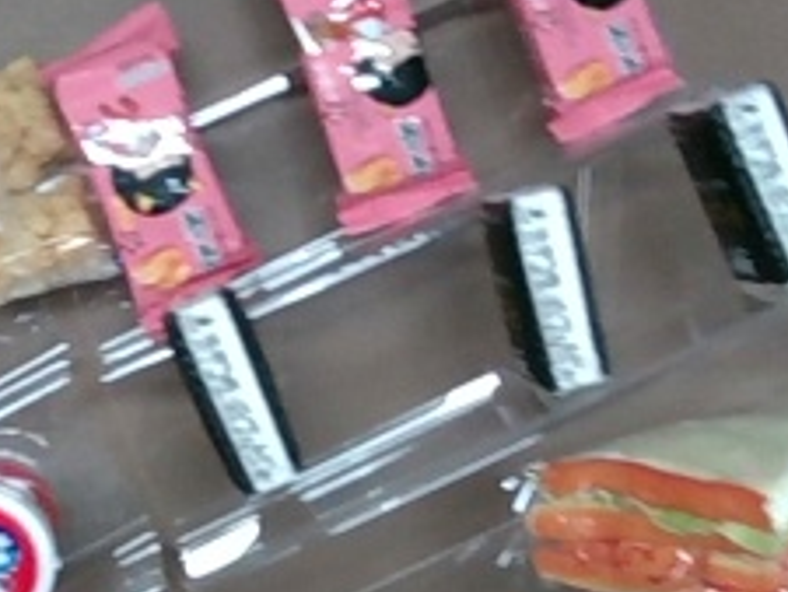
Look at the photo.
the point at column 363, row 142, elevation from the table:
7cm
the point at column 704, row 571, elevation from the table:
23cm
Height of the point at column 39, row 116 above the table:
3cm
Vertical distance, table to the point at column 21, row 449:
0cm
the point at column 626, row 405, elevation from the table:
14cm
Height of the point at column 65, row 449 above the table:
0cm
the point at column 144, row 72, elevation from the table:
7cm
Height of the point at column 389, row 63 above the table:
7cm
